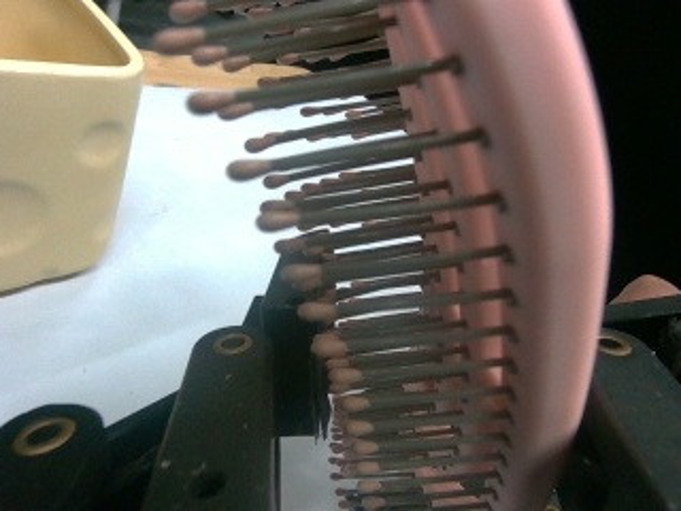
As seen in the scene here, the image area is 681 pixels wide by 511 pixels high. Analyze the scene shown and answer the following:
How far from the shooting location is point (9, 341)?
0.634 ft

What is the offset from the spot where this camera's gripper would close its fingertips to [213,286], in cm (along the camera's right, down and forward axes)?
(-8.4, 1.0, 15.0)

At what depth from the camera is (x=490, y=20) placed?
4.6cm

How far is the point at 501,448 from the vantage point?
0.234 feet

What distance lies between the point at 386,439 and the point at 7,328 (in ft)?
0.620

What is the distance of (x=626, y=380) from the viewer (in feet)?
0.213

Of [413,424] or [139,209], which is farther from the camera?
[139,209]

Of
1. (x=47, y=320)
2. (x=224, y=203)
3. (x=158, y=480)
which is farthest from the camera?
(x=224, y=203)

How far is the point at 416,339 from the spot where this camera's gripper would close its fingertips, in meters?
0.045

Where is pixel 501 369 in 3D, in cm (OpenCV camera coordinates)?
(2.3, 1.6, 6.6)

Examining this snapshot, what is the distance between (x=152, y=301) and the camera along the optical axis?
238mm

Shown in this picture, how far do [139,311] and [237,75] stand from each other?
354 millimetres

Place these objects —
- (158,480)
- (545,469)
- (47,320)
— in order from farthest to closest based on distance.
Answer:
(47,320) > (545,469) > (158,480)

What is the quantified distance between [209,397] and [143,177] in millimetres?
271

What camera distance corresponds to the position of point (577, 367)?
2.38 inches

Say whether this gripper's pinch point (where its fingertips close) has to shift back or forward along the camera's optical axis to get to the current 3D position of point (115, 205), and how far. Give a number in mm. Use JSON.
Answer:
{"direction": "forward", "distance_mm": 100}

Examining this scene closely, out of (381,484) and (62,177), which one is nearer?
(381,484)

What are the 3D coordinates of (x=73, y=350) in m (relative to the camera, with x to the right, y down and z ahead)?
(-0.116, 0.041, 0.202)

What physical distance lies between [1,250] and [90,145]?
0.183 feet

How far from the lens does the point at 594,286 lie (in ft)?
0.180

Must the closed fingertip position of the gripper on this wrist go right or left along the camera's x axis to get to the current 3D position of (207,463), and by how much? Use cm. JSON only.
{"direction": "left", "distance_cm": 2.7}

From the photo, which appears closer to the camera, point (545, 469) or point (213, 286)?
point (545, 469)

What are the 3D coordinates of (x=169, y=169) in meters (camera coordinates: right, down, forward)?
(-0.117, -0.059, 0.318)

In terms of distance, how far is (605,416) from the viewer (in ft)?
0.196

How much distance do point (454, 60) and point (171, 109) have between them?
366mm

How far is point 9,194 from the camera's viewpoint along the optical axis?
0.168 m
